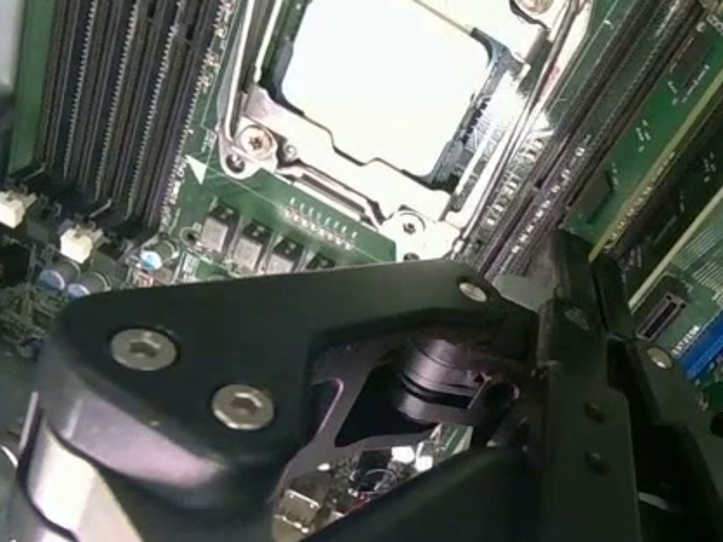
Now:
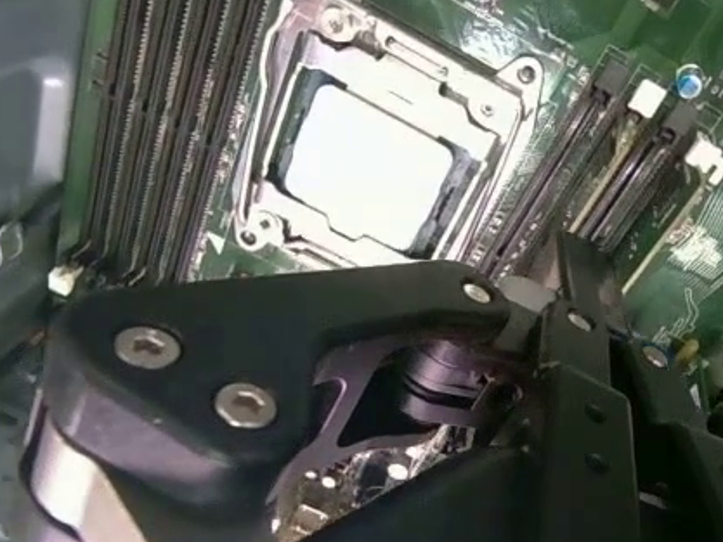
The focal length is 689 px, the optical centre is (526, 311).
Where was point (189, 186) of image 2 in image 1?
[165, 96]
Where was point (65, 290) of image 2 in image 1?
[12, 220]
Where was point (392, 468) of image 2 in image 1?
[396, 450]
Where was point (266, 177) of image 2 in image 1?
[258, 83]
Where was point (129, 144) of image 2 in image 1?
[93, 40]
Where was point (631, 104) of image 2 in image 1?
out of view
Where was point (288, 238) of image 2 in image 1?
[283, 162]
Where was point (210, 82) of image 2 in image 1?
out of view
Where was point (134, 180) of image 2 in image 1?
[98, 87]
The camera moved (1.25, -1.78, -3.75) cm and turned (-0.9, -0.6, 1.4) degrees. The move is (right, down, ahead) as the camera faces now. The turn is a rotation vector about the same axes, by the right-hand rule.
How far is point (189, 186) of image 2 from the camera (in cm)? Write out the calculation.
In image 1: (165, 96)
Lens distortion: small
Without the rotation = (165, 96) rotated by (0.9, 0.6, -1.4) degrees = (167, 94)
Disparity in y = 94 - 186 = -92 px
Pixels from centre = 94 - 311 = -217 px
Depth = (focal length × move down - pixels from centre × move ahead) / disparity = (689 × (-1.78) - (-217) × (-3.75)) / (-92) = (-1226.42 - 813.75) / (-92) = -2040.17 / (-92) = 22.2 cm
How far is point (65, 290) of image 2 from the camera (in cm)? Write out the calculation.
In image 1: (12, 220)
Lens distortion: small
Without the rotation = (12, 220) rotated by (0.9, 0.6, -1.4) degrees = (20, 222)
Disparity in y = 222 - 290 = -68 px
Pixels from centre = 222 - 311 = -89 px
Depth = (focal length × move down - pixels from centre × move ahead) / disparity = (689 × (-1.78) - (-89) × (-3.75)) / (-68) = (-1226.42 - 333.75) / (-68) = -1560.17 / (-68) = 22.9 cm
